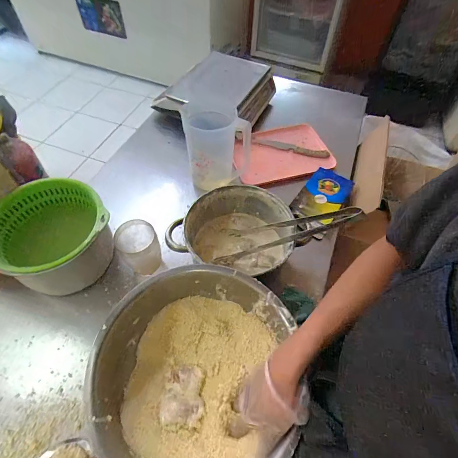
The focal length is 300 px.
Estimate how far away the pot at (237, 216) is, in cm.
65.5
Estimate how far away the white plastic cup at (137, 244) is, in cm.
65.0
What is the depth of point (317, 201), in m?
0.78
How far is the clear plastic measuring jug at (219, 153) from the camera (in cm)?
76.0
